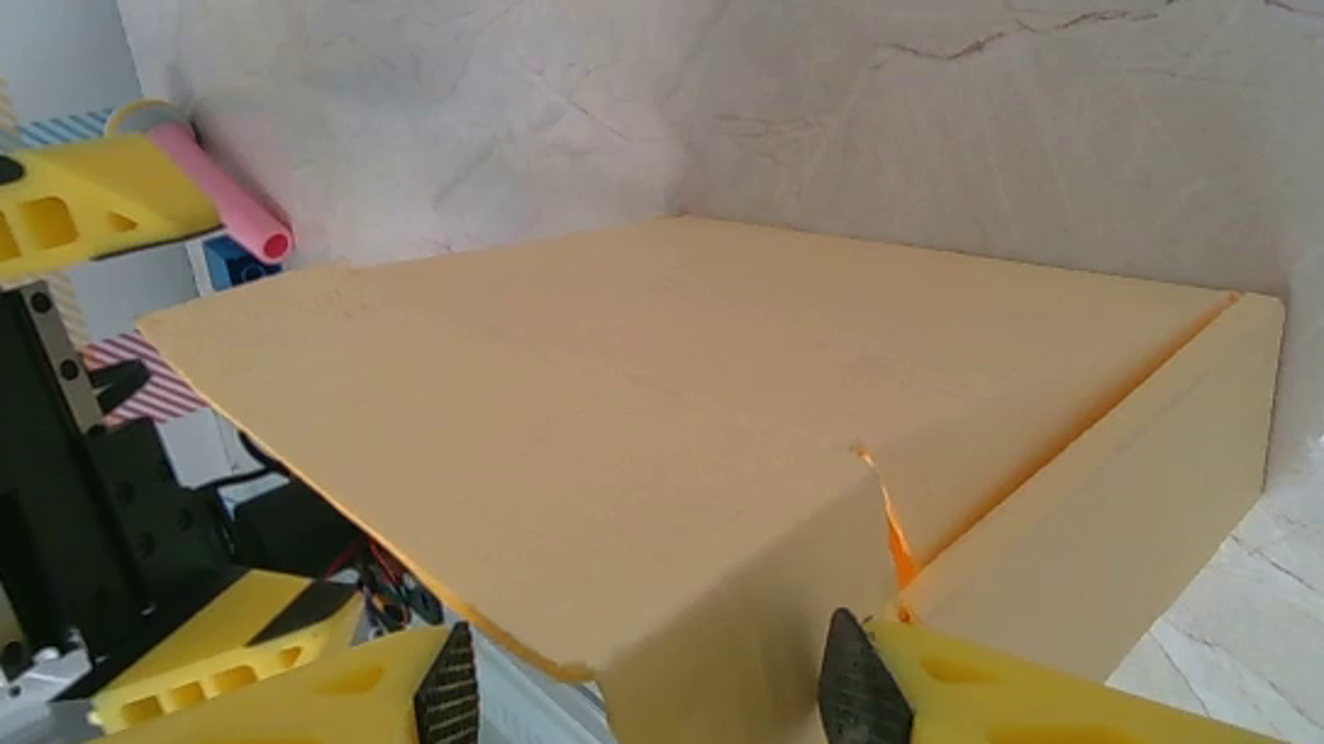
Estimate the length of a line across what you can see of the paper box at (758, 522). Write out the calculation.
True size ≈ 13.4 cm
Endpoints: (281, 458), (1188, 580)
Apparent size = √((1188 - 281)² + (580 - 458)²) = 915 px
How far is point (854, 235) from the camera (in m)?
0.224
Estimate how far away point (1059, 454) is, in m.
0.126
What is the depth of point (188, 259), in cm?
78.9
